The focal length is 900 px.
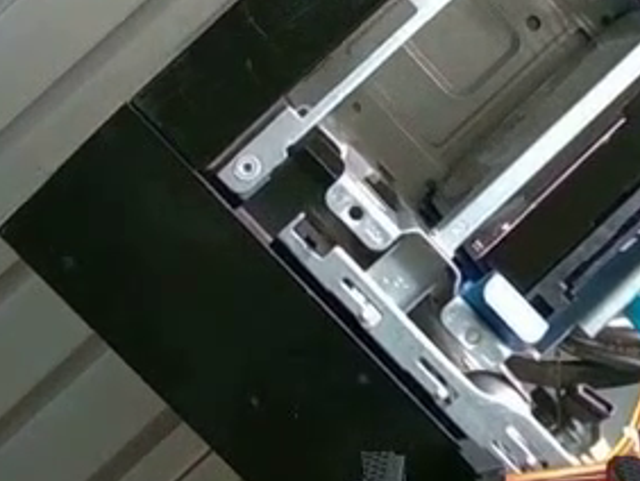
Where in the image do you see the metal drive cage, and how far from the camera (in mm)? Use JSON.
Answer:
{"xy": [475, 51], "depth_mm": 335}

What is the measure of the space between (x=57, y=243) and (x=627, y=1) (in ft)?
0.754

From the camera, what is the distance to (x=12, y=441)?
1.222ft

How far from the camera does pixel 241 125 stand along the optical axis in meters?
0.173

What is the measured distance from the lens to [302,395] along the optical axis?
0.180 meters

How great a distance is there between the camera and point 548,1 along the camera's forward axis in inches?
12.98

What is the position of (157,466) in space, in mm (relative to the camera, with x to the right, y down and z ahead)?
(-61, 86, 371)

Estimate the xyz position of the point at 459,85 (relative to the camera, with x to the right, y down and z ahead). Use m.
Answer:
(0.053, -0.059, 0.337)

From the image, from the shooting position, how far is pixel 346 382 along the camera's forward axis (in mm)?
179

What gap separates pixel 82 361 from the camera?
367 millimetres

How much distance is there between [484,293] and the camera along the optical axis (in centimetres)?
18.4

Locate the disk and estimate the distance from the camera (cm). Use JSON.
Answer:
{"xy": [632, 207], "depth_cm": 19.1}

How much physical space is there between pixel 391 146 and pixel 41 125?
0.133 m

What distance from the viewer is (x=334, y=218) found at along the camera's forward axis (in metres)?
0.189

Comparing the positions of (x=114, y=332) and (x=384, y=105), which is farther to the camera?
(x=384, y=105)

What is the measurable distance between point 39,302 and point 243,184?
0.208 m

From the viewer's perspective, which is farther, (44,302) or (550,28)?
(44,302)

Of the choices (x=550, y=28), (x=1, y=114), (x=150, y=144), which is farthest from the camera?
(x=1, y=114)
